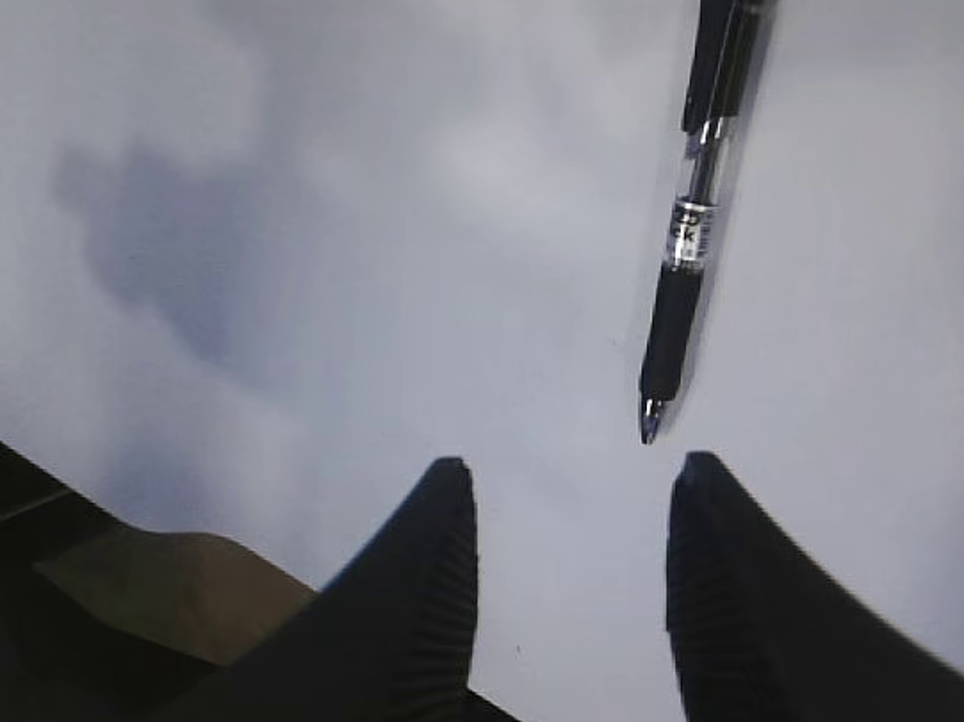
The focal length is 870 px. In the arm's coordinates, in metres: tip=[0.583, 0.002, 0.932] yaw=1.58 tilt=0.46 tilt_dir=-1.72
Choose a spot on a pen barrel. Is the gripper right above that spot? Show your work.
Pen barrel: at (679, 286)
Spot straight below the gripper: (770, 239)
Offset right in the image ≈ -0.020 m
Offset up in the image ≈ -0.013 m
Image right, in the arm's axes = (cos(yaw), sin(yaw)) = (cos(1.58), sin(1.58)) = (-0.009, 1.000)
Image up, in the arm's axes = (-sin(yaw), cos(yaw)) = (-1.000, -0.009)
Move = offset right * image right + offset up * image up = -0.020 * (-0.009, 1.000) + (-0.013) * (-1.000, -0.009) = (0.013, -0.020) m
Target = tip + move = (0.583, 0.002) + (0.013, -0.020) = (0.596, -0.018) m
Distance to move = sqrt(0.013^2 + (-0.020)^2) = 0.024 m
Lined up (within 0.02 m)? 0.024 >= 0.02, so no
